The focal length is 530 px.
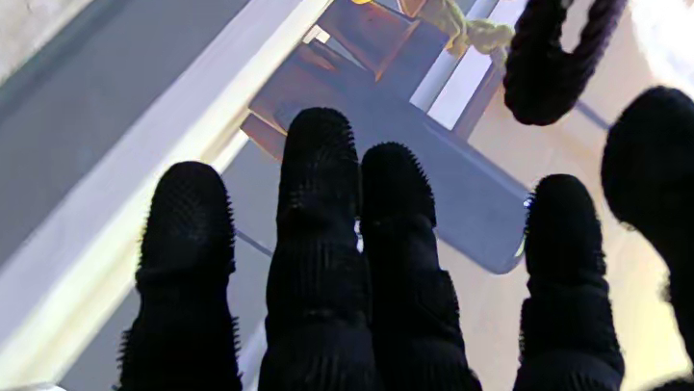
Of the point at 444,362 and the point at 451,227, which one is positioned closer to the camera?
the point at 444,362

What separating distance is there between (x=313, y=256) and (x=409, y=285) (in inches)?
0.87

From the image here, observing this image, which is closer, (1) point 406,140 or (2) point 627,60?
(1) point 406,140

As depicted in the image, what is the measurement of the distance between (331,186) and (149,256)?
0.041 metres

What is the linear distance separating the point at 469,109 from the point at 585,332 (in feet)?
1.214

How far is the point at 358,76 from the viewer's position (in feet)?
1.450

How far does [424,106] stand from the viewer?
44.9 centimetres

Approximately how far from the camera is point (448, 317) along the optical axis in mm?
111

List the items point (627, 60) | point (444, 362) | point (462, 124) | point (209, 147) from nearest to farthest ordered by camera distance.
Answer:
point (444, 362)
point (209, 147)
point (462, 124)
point (627, 60)

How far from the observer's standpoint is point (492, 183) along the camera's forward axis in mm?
447

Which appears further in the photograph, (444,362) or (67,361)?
(67,361)

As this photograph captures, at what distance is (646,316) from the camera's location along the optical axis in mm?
459

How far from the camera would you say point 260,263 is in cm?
39.7

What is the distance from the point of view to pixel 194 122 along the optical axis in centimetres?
40.5

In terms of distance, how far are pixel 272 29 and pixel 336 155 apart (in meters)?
0.347

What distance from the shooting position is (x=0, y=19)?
0.329m

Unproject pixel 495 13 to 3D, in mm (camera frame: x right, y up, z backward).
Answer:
(145, 178, -488)

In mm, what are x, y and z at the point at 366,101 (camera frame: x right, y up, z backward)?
(17, 79, -438)

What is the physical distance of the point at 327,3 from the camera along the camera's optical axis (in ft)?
1.474

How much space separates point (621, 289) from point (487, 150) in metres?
0.177

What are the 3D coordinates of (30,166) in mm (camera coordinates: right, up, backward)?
(-213, 21, -382)

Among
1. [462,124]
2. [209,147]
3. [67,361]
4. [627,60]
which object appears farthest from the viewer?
[627,60]

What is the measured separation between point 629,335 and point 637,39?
31.4cm
